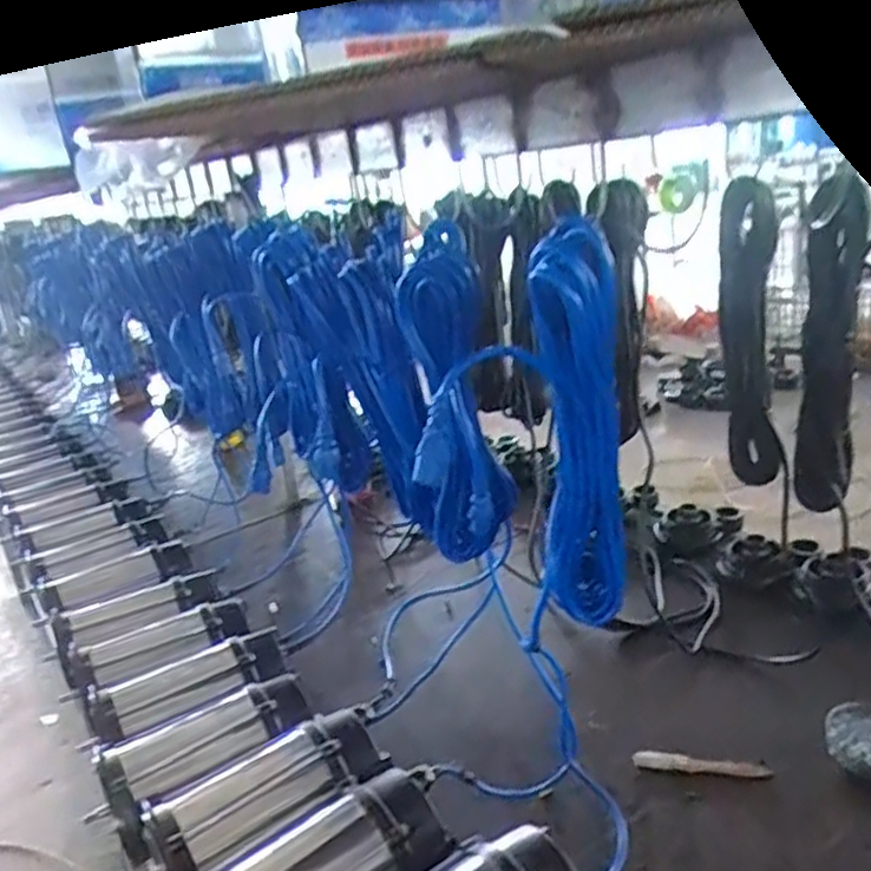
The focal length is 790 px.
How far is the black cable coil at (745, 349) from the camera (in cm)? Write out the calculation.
Edges: (745, 175), (751, 486)
Actual span ≈ 36.5 cm
Span in pixels = √((751 − 745)² + (486 − 175)²) = 311 px
Depth = focal length × actual span ÷ span in pixels = 790 × 36.5 ÷ 311 = 92.7 cm
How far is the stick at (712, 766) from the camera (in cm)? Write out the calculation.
Edges: (632, 758), (773, 773)
Actual span ≈ 17.3 cm
Span in pixels = √((773 − 632)² + (773 − 758)²) = 142 px
Depth = focal length × actual span ÷ span in pixels = 790 × 17.3 ÷ 142 = 96.2 cm
